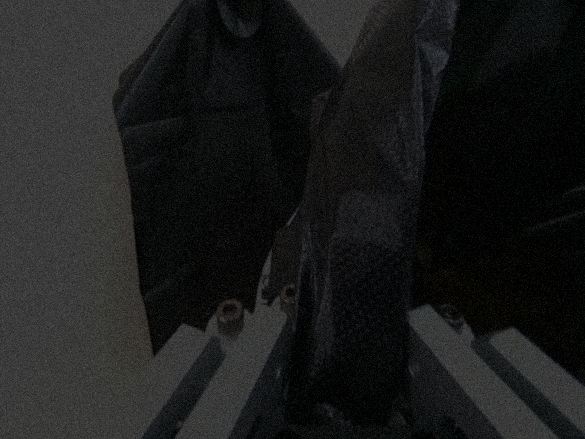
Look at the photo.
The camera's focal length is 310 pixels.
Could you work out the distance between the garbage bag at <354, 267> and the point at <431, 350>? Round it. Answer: 2 centimetres
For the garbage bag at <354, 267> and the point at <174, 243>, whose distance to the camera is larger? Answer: the point at <174, 243>
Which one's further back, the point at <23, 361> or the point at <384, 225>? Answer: the point at <23, 361>
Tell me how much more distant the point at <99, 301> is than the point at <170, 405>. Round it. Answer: 28 centimetres
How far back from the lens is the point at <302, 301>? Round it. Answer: 9 centimetres
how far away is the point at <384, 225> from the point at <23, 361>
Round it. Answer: 41 centimetres
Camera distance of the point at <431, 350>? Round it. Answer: 7 centimetres
